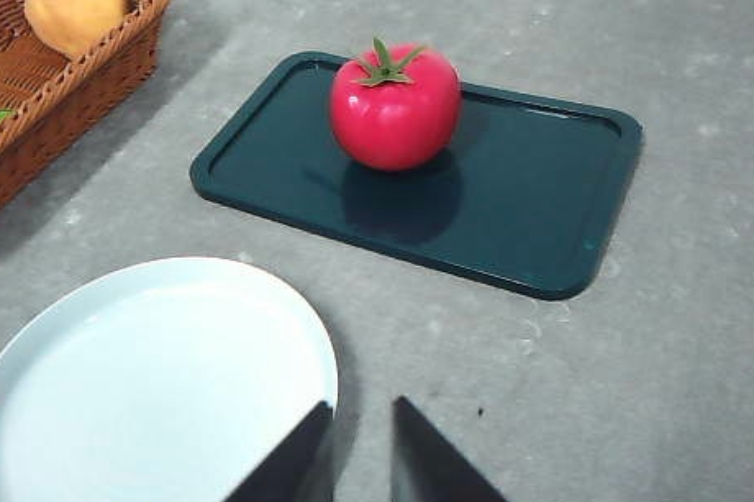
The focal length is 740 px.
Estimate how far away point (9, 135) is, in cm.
44.5
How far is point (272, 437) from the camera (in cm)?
35.7
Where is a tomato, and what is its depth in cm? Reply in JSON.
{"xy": [395, 97], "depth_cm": 42.9}
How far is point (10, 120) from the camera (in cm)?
45.1
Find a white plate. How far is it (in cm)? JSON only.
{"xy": [128, 409], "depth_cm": 37.6}
